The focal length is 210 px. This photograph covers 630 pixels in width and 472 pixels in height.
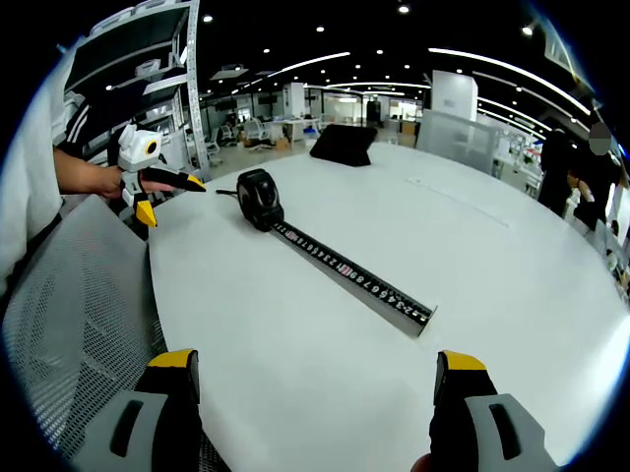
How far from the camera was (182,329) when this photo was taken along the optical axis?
16.4cm

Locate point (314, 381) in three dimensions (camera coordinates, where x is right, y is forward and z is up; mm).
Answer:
(-3, 134, -99)

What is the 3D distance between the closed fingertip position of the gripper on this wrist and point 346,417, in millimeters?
60

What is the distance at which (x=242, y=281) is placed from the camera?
0.710ft

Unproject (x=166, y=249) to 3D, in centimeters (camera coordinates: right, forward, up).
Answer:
(-25.0, 27.8, 0.0)

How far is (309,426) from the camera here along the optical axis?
105 mm

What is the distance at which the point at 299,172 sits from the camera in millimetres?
522

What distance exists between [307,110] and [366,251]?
612.9cm

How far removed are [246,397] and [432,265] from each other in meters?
0.238

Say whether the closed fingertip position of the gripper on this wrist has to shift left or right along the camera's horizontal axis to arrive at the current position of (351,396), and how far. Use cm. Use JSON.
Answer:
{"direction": "right", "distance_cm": 2.0}

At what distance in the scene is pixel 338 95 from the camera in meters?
4.882

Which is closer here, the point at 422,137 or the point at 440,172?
the point at 440,172

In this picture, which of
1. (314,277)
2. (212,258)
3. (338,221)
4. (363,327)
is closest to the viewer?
(363,327)

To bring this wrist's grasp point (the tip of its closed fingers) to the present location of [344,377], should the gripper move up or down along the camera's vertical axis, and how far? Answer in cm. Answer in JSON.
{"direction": "down", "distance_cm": 3.5}

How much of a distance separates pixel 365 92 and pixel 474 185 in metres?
6.361

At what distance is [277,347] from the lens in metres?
0.157

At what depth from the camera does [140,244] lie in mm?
287

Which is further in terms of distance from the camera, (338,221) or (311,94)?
(311,94)

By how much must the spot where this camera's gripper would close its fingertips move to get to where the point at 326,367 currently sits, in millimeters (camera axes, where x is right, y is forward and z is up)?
(2, 17, -30)

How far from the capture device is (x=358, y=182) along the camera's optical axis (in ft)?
1.433

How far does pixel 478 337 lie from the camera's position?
0.143m

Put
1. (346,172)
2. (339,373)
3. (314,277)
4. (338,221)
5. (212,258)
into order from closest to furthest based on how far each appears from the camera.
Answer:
(339,373)
(314,277)
(212,258)
(338,221)
(346,172)

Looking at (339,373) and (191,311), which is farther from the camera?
(191,311)

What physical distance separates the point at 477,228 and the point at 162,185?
56.7 centimetres

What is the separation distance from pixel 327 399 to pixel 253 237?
226mm

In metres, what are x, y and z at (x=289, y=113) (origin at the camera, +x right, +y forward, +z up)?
(-0.788, 4.796, 3.727)

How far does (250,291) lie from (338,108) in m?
6.301
